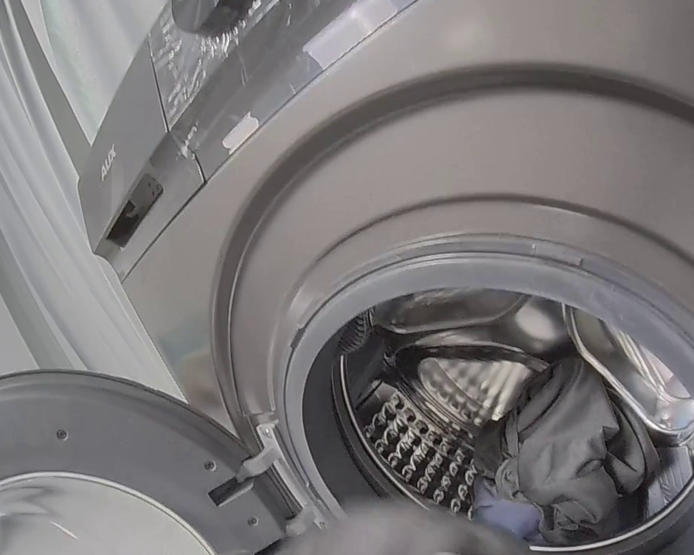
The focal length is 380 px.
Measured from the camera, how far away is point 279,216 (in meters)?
0.230

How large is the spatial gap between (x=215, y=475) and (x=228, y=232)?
203 mm

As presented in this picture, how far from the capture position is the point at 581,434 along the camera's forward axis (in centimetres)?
30.7

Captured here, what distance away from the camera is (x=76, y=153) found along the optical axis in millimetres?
1226

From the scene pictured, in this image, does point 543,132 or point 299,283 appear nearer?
point 543,132

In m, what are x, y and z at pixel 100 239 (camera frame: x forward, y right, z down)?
(0.335, -0.236, -0.045)

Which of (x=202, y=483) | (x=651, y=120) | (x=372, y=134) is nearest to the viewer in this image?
(x=651, y=120)

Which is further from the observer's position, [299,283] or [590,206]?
[299,283]

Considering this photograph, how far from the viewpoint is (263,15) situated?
0.167 meters

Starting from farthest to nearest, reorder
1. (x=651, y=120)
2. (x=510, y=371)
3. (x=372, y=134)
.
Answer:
(x=510, y=371) > (x=372, y=134) > (x=651, y=120)

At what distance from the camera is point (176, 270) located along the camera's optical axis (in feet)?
0.973

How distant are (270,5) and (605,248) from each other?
0.592 ft

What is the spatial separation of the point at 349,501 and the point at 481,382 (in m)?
0.281

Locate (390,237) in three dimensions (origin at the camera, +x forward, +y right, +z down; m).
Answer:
(0.196, 0.022, -0.020)

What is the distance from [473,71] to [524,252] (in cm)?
7.5

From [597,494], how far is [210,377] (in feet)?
1.226

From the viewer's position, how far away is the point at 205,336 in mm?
309

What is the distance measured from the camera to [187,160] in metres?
0.238

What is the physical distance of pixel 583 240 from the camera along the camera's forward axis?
0.146 m

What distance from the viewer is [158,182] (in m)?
0.265

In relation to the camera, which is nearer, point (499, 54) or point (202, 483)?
point (499, 54)

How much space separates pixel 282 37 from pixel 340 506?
1.125ft

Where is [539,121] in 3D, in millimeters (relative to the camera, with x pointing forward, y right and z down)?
(139, 74, -63)
